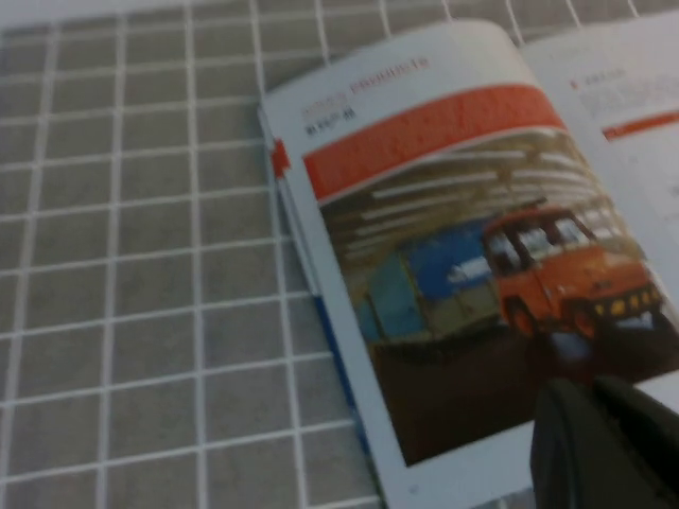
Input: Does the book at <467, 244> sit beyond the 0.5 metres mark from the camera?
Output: Nope
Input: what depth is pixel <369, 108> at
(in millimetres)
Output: 407 millimetres from the camera.
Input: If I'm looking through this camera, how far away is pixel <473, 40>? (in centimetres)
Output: Looks like 42.8 centimetres.
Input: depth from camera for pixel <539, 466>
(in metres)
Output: Depth: 0.112 metres.
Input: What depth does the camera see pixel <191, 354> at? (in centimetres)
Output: It's 35.4 centimetres away.
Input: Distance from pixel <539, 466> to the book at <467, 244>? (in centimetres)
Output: roughly 24.8 centimetres
